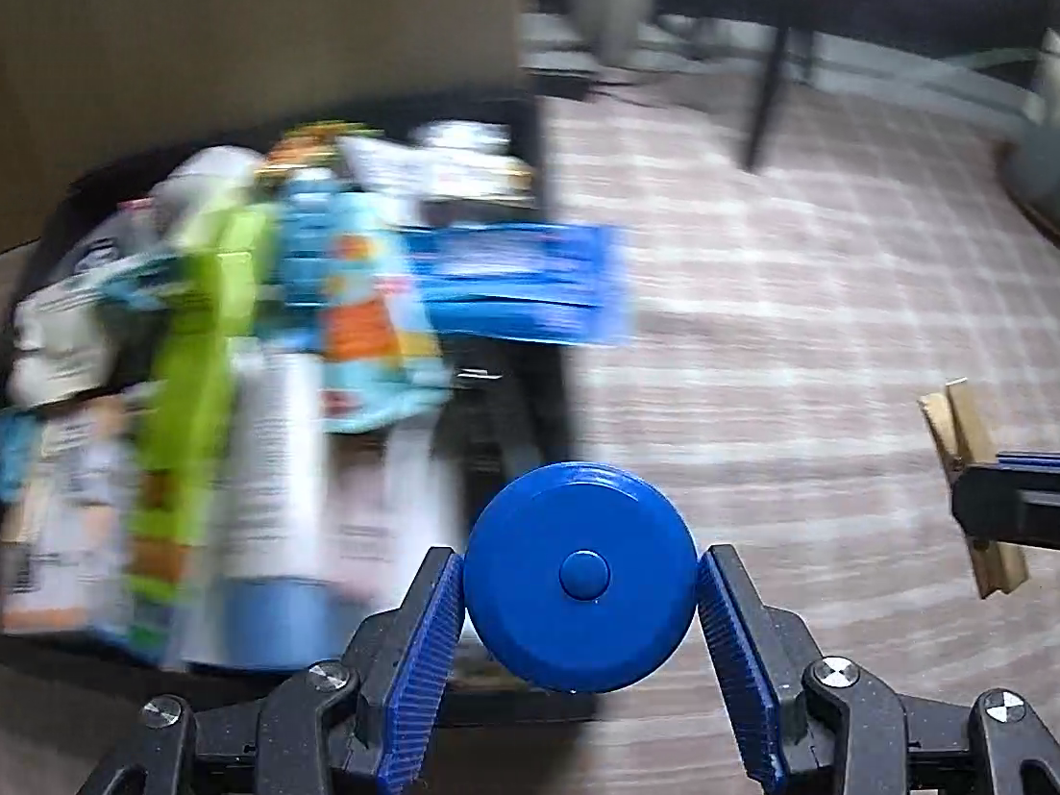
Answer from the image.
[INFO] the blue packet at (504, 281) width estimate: 0.08 m.
